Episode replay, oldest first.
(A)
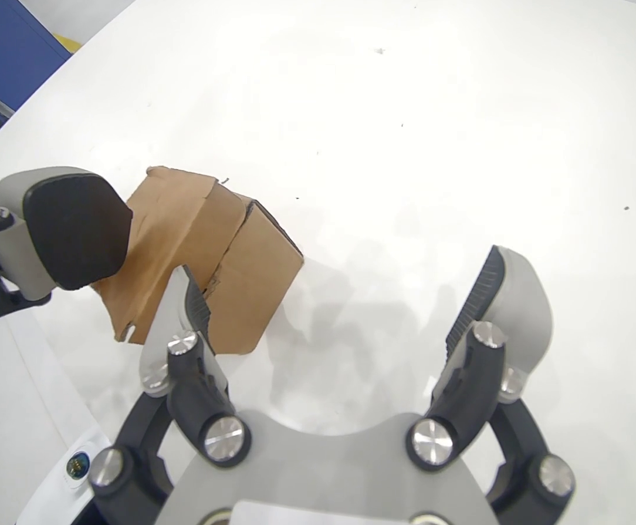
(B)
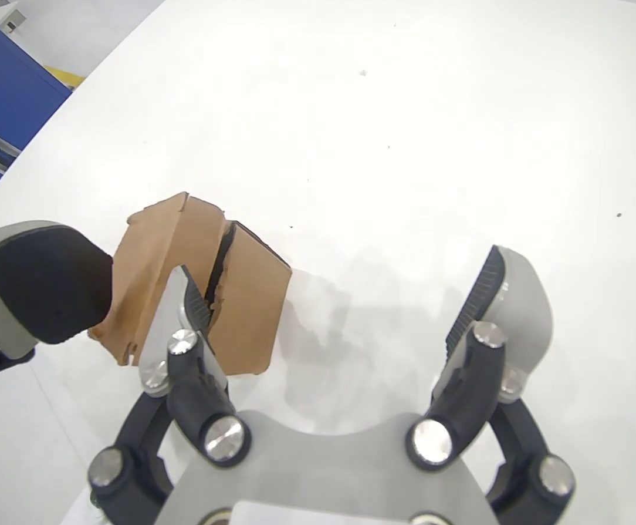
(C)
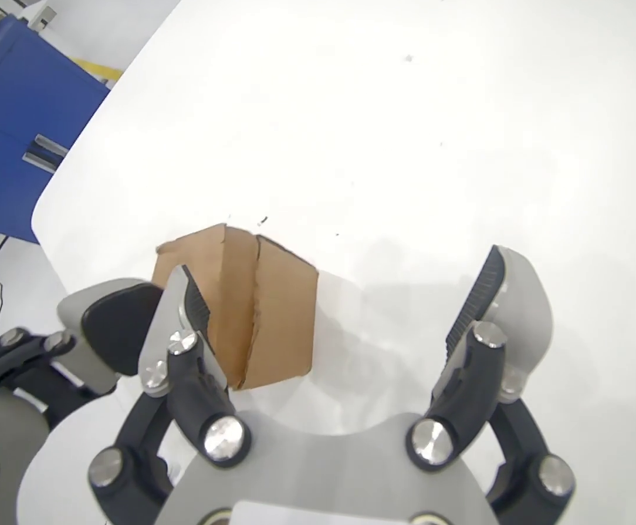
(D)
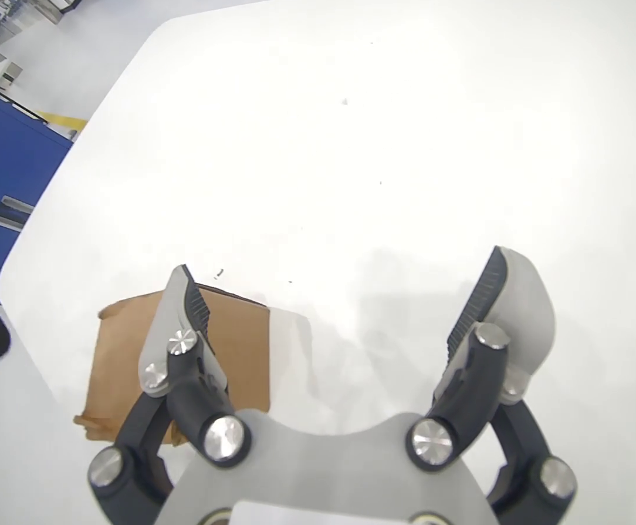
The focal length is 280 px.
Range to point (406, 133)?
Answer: Approximately 236 mm.
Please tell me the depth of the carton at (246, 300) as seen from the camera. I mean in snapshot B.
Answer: Approximately 157 mm.
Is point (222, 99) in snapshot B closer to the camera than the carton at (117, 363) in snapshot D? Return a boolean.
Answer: False
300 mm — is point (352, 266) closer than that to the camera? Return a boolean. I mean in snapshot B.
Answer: True
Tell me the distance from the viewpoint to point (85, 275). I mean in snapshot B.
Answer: Approximately 124 mm.
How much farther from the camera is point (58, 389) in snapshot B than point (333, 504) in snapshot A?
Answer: 202 mm.
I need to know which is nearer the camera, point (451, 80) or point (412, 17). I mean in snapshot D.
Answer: Point (451, 80).
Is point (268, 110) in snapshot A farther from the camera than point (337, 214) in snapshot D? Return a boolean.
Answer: True
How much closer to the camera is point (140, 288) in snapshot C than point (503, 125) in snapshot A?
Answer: 90 mm.
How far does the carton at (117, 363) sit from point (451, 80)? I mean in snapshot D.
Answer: Approximately 333 mm.
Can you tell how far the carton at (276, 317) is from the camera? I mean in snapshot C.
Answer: Approximately 181 mm.
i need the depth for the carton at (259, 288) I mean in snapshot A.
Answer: Approximately 168 mm.
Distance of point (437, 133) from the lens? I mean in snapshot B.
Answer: Approximately 236 mm.
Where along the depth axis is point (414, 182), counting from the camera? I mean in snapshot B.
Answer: Approximately 226 mm.
